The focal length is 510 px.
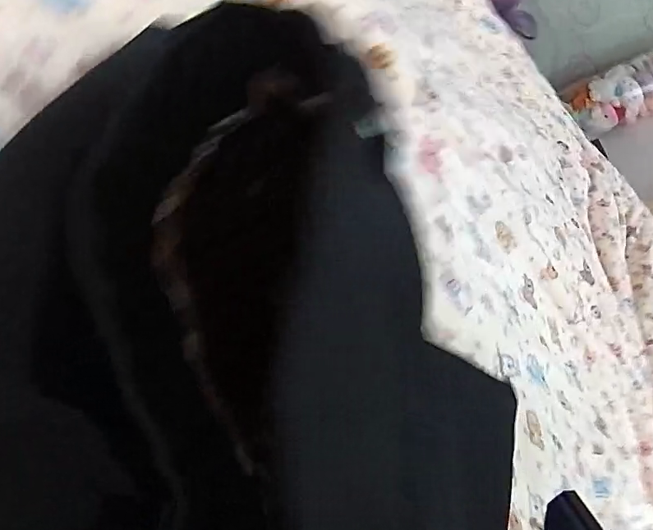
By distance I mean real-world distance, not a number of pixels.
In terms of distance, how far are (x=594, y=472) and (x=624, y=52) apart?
2.168 m

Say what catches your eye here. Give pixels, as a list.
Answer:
- black pants (223,358)

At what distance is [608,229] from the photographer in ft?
3.250

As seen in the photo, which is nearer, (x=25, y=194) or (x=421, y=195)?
(x=25, y=194)

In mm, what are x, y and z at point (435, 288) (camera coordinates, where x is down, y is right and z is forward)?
(16, 79, 363)

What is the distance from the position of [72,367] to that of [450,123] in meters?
0.445

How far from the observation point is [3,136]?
0.542ft

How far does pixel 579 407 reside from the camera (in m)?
0.519

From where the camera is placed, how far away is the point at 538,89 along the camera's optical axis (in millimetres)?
1031

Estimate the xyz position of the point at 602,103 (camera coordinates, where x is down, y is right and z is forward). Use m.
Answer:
(-0.731, 1.110, 1.814)

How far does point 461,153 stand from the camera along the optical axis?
48.1 cm

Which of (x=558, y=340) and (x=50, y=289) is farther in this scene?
(x=558, y=340)

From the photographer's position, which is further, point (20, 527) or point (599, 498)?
point (599, 498)

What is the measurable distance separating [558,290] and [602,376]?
0.501 ft

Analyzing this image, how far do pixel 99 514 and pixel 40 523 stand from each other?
0.019 meters

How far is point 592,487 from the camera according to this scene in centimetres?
46.5

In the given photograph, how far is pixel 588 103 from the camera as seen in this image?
72.79 inches

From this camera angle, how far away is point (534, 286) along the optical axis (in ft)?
1.768
